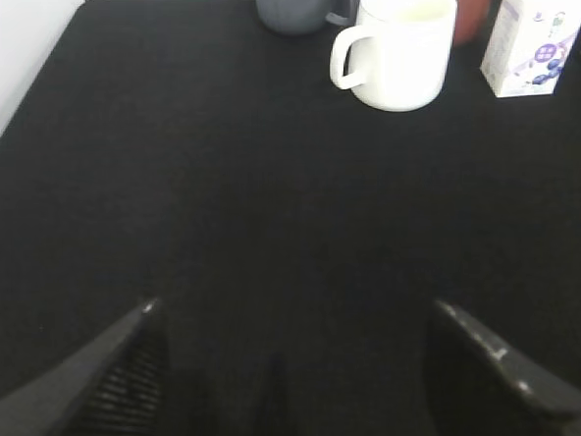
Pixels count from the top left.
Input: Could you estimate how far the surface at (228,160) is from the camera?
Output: 40.4 centimetres
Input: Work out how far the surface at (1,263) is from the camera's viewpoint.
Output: 34.0 centimetres
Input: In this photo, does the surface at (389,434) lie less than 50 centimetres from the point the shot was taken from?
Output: yes
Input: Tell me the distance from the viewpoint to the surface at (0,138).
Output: 42.6 centimetres
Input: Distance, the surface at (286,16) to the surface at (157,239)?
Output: 29.6 centimetres
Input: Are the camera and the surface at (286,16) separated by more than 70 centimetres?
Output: no
